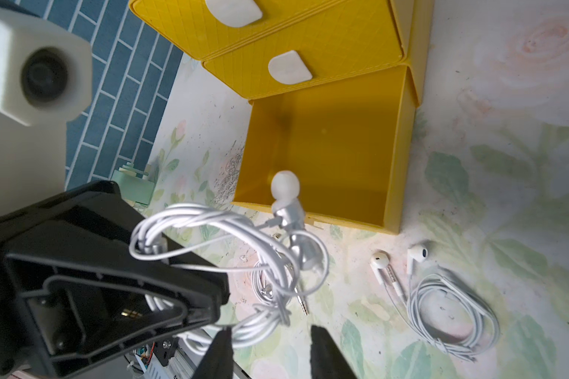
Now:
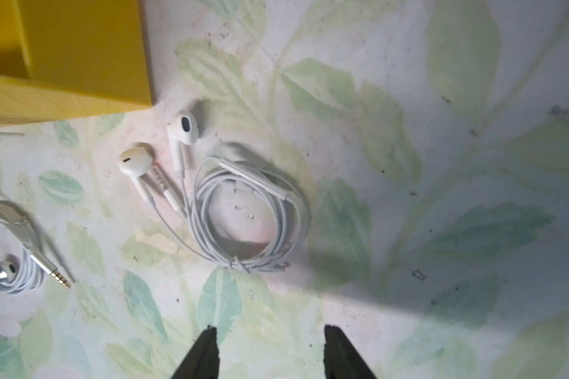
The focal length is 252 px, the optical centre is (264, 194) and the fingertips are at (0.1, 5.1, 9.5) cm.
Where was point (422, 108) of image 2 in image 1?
out of view
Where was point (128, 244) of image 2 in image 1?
[354, 304]
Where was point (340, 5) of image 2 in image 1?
[540, 218]
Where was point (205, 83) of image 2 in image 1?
[435, 233]
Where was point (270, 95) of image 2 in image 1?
[480, 251]
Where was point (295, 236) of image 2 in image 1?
[485, 341]
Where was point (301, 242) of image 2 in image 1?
[490, 348]
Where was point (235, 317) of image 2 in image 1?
out of view
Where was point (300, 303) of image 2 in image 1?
out of view
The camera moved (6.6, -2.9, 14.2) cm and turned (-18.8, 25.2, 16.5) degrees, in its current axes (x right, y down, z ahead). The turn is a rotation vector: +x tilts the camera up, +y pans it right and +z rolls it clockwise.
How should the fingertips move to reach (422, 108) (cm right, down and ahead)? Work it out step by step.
In image 1: out of view, so can't triangulate
Estimated depth ≈ 10.6 cm
Right of the camera ≈ 6.7 cm
Down from the camera ≈ -3.4 cm
Offset = (right, down, depth) − fingertips = (6.7, -3.4, 10.6) − (0.1, 5.1, 9.5) = (6.6, -8.5, 1.1) cm
Is that point where the fingertips would close? no
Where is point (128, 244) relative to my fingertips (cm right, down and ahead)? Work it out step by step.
In image 1: (354, 304)
Lens distortion: small
Corrected for the turn = (354, 304) rotated by (18.8, -25.2, -16.5) degrees = (251, 200)
Shift in x = 251 − 128 = 123 px
Pixels from centre = 251 − 264 = -13 px
Depth = (focal length × move right − pixels from centre × move ahead) / shift = (252 × 6.6 − (-13) × 14.2) / 123 = (1663.2 − (-184.6)) / 123 = 1847.8 / 123 = 15.0 cm
Right of the camera ≈ -8.1 cm
Down from the camera ≈ 2.8 cm
Offset = (right, down, depth) − fingertips = (-8.1, 2.8, 15.0) − (0.1, 5.1, 9.5) = (-8.2, -2.3, 5.5) cm
Is that point where the fingertips would close? no
